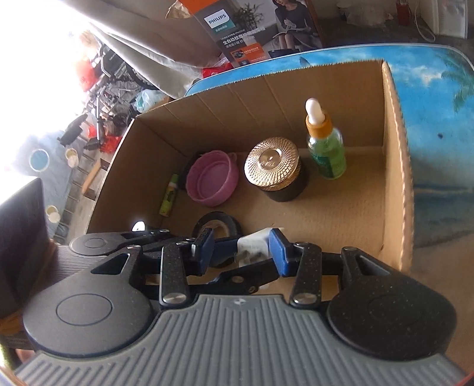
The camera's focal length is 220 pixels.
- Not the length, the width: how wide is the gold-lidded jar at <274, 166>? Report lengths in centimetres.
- 6.9 cm.
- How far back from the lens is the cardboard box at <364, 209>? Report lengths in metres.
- 0.199 m.
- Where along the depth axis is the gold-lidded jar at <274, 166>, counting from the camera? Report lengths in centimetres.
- 22.1 cm.
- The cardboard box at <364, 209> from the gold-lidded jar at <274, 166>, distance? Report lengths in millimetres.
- 104 mm.
